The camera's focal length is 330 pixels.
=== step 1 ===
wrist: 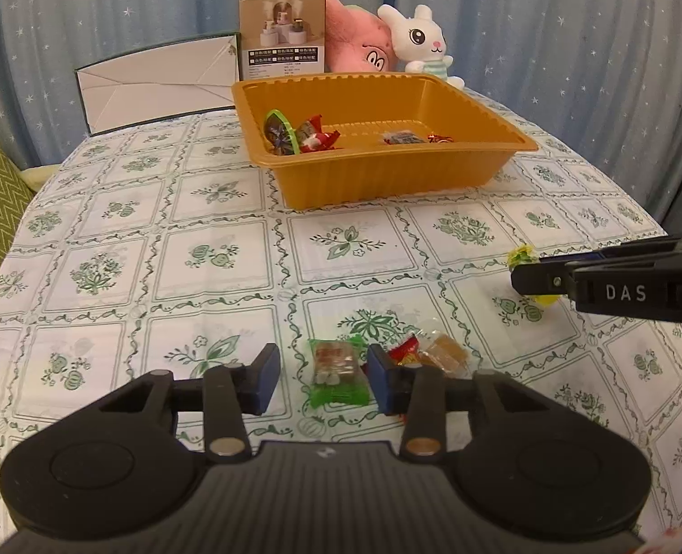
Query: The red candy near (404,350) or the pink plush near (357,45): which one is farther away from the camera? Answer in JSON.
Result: {"value": "pink plush"}
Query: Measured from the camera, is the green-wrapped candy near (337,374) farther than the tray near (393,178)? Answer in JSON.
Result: {"value": false}
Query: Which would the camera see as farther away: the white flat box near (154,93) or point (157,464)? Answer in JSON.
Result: {"value": "white flat box near (154,93)"}
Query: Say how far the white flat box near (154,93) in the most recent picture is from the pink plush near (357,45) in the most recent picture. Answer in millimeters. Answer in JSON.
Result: {"value_mm": 337}
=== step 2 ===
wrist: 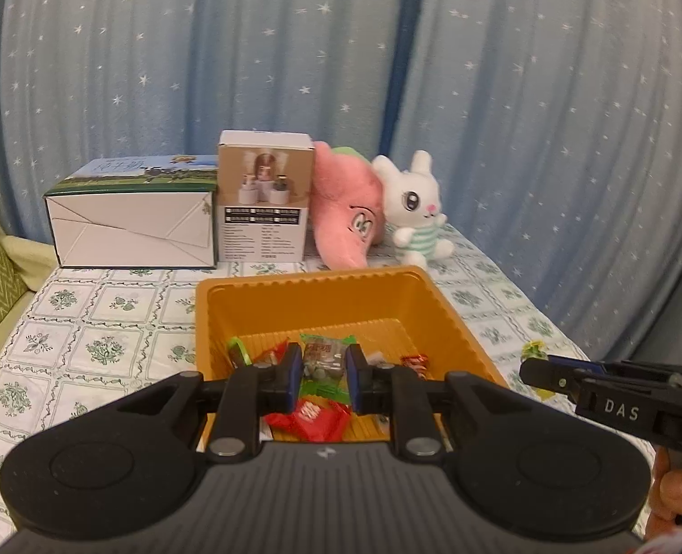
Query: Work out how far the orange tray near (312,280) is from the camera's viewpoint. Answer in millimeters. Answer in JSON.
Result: {"value_mm": 371}
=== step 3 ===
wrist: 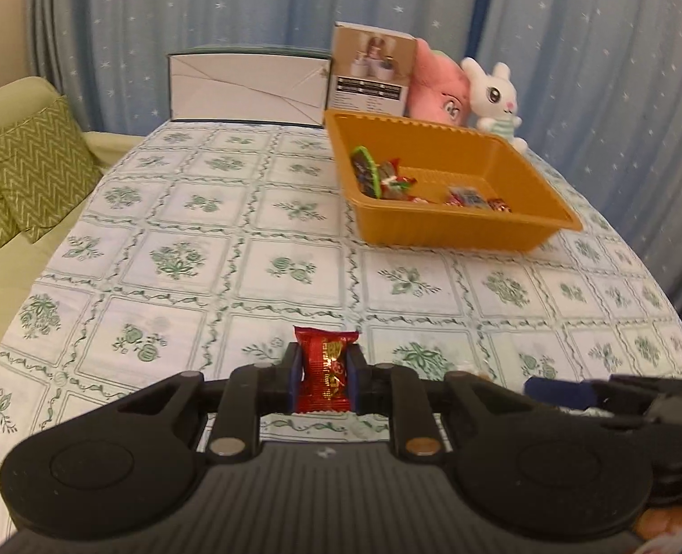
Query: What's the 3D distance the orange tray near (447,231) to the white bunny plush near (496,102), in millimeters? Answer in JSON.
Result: {"value_mm": 368}
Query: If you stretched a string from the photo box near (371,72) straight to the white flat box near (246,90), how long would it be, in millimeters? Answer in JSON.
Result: {"value_mm": 208}
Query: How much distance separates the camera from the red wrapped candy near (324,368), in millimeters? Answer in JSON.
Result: {"value_mm": 138}
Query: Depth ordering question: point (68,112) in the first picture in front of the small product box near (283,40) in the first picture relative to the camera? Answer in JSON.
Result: {"value": false}
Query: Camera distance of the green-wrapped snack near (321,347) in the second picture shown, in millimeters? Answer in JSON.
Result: {"value_mm": 148}
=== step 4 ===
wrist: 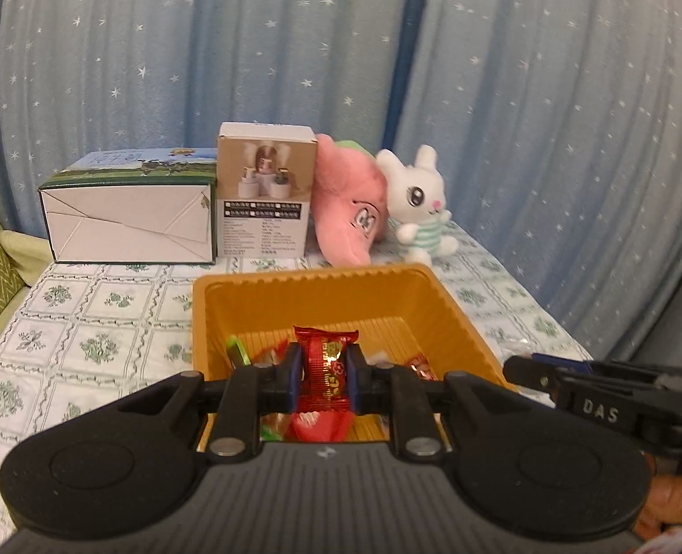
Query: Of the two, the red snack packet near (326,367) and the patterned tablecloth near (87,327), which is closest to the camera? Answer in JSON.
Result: {"value": "red snack packet"}
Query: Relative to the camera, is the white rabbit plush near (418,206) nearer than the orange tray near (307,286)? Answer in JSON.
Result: {"value": false}
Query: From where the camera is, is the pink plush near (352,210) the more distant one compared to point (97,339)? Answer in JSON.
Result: {"value": true}
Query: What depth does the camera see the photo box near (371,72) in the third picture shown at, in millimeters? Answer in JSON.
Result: {"value_mm": 477}
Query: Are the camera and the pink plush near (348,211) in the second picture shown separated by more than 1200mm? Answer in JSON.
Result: {"value": false}
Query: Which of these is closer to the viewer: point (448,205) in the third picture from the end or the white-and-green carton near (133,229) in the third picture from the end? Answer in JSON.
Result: {"value": "white-and-green carton near (133,229) in the third picture from the end"}
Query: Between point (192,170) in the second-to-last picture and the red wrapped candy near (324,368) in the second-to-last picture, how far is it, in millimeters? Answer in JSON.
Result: {"value_mm": 331}
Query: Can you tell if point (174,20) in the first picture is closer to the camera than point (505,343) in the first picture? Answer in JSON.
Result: {"value": false}
